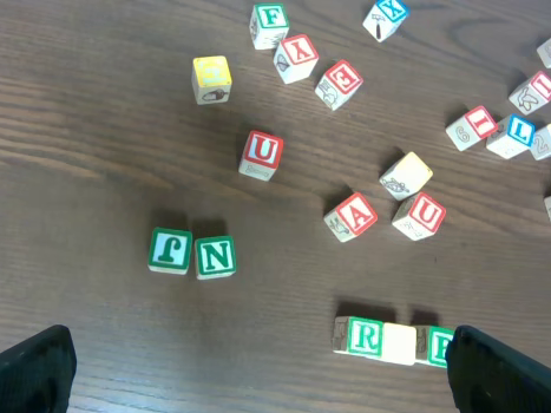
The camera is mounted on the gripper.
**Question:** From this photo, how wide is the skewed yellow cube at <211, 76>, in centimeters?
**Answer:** Somewhere near 3.5 centimeters.

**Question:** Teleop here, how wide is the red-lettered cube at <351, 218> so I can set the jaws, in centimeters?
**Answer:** 4.1 centimeters, roughly.

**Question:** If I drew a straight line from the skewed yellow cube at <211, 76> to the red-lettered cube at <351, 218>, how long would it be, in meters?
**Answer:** About 0.176 meters apart.

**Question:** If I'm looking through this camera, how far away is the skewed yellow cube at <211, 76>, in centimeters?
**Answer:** Estimated at 34.1 centimeters.

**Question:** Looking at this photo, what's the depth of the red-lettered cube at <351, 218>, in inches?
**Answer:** 13.0 inches, roughly.

